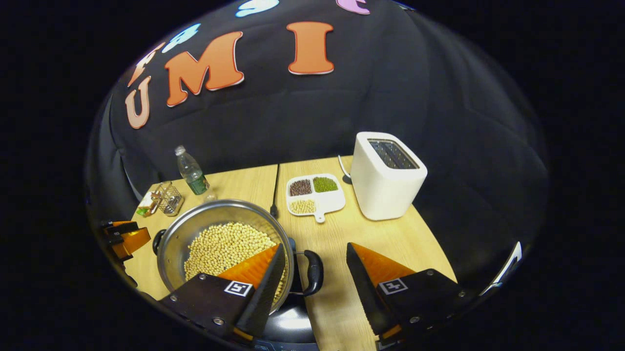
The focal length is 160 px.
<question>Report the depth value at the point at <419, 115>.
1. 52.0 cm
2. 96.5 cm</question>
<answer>1.</answer>
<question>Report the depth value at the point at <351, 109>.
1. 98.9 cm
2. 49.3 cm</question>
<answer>2.</answer>
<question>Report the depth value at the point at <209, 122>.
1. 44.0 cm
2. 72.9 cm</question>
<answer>1.</answer>
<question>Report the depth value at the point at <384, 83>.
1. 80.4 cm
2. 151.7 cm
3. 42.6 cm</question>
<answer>3.</answer>
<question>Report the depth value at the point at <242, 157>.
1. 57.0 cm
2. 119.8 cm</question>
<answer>1.</answer>
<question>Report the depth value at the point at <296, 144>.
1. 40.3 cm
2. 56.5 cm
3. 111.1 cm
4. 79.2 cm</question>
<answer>2.</answer>
